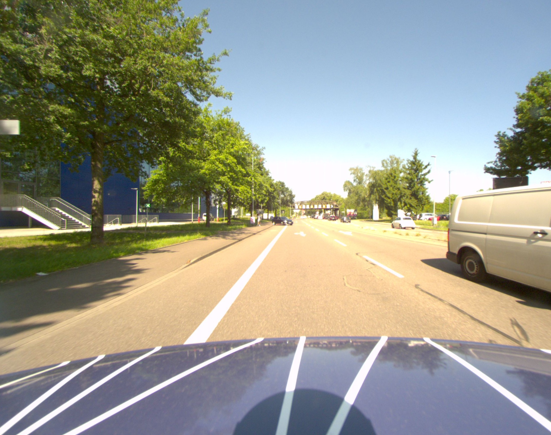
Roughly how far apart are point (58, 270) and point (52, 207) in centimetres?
2345

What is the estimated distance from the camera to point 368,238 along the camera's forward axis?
15.0 metres

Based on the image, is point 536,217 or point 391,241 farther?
point 391,241

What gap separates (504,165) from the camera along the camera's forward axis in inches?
720

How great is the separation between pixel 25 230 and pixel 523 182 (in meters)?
39.8

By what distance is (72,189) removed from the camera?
93.8 feet

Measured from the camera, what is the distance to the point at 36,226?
82.1 feet

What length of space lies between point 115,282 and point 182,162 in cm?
1057

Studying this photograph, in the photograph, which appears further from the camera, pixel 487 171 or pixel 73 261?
pixel 487 171

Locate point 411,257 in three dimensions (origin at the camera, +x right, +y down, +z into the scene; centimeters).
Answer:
(497, 145, 818)

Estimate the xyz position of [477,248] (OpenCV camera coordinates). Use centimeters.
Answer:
(406, 63, 435)

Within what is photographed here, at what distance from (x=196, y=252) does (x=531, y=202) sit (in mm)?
10554

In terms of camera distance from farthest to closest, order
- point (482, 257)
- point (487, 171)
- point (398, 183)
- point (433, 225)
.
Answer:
point (398, 183) → point (487, 171) → point (433, 225) → point (482, 257)

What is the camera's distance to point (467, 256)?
463cm

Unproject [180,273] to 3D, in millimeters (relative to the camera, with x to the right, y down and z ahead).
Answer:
(-2697, 1632, 7419)

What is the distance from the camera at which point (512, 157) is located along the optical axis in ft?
56.5

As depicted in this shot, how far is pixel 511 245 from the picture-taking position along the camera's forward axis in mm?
3638

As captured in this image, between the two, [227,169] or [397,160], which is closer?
[227,169]

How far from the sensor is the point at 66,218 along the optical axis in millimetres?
24276

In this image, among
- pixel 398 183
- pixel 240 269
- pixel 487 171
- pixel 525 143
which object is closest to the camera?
pixel 240 269

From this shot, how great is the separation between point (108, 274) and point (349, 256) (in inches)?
303

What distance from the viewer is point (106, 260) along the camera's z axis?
8.65m

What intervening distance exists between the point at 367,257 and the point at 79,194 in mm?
32467
